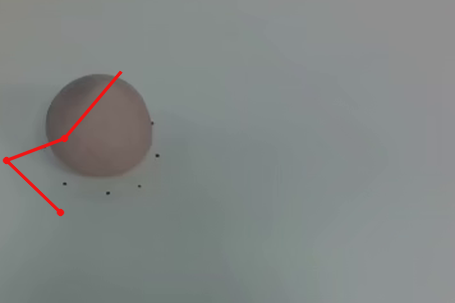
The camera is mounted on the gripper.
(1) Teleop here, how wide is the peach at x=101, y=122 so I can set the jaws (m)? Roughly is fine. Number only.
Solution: 0.07
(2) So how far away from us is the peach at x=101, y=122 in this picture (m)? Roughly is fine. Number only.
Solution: 0.47
